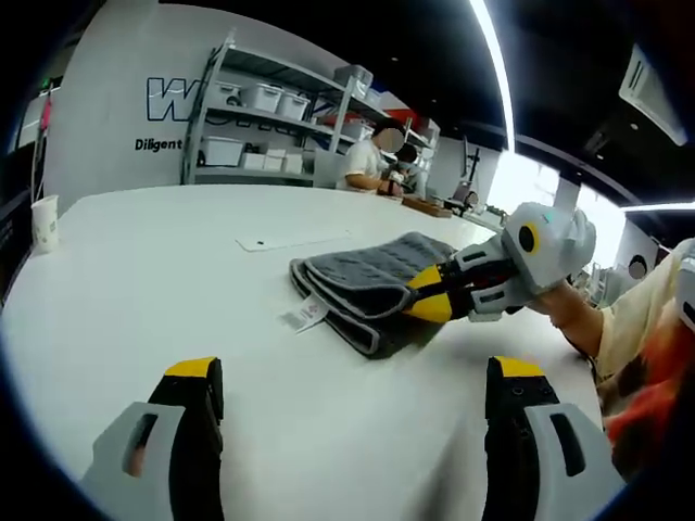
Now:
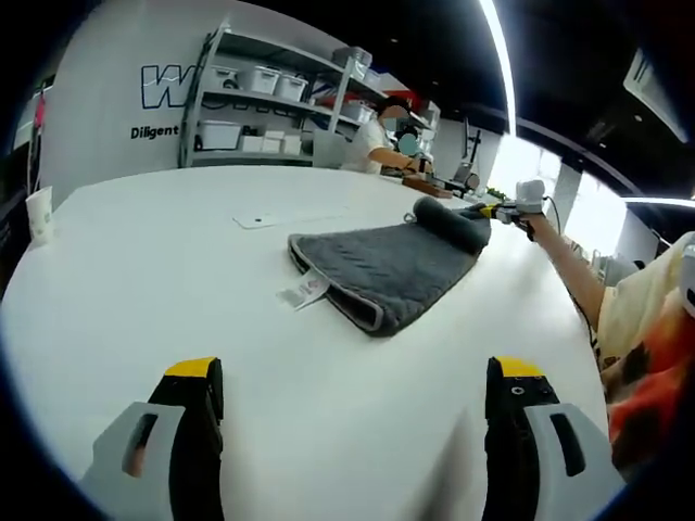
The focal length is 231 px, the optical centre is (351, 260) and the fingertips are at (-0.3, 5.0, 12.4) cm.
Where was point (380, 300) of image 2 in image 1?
[376, 325]
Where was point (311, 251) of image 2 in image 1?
[312, 275]
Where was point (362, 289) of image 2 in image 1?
[359, 313]
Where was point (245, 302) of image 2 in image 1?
[248, 324]
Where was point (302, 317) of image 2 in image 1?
[302, 340]
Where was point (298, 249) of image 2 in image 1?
[299, 274]
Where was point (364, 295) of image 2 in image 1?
[361, 320]
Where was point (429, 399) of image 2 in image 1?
[424, 415]
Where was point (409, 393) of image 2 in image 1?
[404, 410]
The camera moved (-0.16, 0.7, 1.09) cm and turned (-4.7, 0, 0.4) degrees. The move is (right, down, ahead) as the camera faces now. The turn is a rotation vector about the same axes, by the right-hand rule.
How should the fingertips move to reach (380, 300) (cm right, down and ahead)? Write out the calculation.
Match in image 1: (376, 325)
Lens distortion: small
Without the rotation = (376, 325) rotated by (4.7, 0, -0.4) degrees = (376, 305)
Disparity in y = 305 - 300 = 5 px, too small to triangulate
Depth by eye: about 20.3 cm
Right of the camera: about 2.6 cm
Down from the camera: about 3.7 cm
Offset = (right, down, depth) - fingertips = (2.6, 3.7, 20.3) - (-0.3, 5.0, 12.4) = (2.9, -1.3, 7.9) cm
Would the fingertips close on that exact spot? no
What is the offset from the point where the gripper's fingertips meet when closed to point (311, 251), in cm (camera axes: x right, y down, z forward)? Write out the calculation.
Match in image 1: (312, 275)
Lens distortion: small
Without the rotation = (312, 275) rotated by (4.7, 0, -0.4) degrees = (312, 256)
Disparity in y = 256 - 251 = 5 px, too small to triangulate
Depth by eye: about 25.4 cm
Right of the camera = (x - centre x) * depth / focal length = (311 - 351) * 25.4 / 231 = -4.4 cm
Down from the camera = (y - centre y) * depth / focal length = (251 - 260) * 25.4 / 231 = -1.0 cm
Offset = (right, down, depth) - fingertips = (-4.4, -1.0, 25.4) - (-0.3, 5.0, 12.4) = (-4.1, -6.0, 13.0) cm
Would the fingertips close on that exact spot? no
